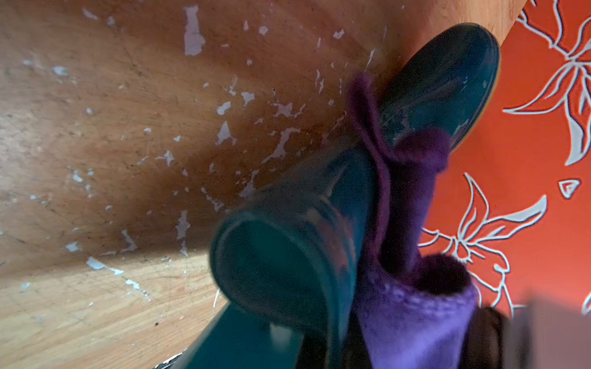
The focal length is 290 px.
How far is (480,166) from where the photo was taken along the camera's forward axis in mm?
644

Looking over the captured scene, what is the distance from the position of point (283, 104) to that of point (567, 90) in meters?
0.701

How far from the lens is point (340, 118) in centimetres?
24.6

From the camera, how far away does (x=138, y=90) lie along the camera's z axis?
125 mm

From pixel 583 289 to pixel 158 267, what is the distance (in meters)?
0.776

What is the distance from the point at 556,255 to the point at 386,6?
66.4cm

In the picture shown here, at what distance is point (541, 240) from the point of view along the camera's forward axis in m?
0.576

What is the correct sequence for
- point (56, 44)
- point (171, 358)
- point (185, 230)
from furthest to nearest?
1. point (171, 358)
2. point (185, 230)
3. point (56, 44)

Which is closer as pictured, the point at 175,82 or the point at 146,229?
the point at 175,82

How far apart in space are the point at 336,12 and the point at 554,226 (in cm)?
68.5

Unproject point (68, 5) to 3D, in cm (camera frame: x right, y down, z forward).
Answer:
(-7.1, -5.4, 9.8)

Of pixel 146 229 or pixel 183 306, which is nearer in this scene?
pixel 146 229

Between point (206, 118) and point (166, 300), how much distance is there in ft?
0.413

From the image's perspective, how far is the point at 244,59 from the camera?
0.150 m

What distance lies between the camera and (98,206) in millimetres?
142

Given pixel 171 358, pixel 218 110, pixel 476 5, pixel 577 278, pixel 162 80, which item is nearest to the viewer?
pixel 162 80

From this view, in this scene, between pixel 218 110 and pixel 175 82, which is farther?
pixel 218 110

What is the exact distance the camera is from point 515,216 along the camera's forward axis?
1.983 ft

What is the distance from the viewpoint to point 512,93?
598 mm

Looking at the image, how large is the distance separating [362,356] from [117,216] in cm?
12.9

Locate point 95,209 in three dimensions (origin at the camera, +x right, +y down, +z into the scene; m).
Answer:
(-0.088, 0.009, 0.142)

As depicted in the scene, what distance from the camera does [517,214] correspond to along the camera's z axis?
60.2 centimetres

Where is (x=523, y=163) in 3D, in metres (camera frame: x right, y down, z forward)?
(0.520, -0.045, 0.591)
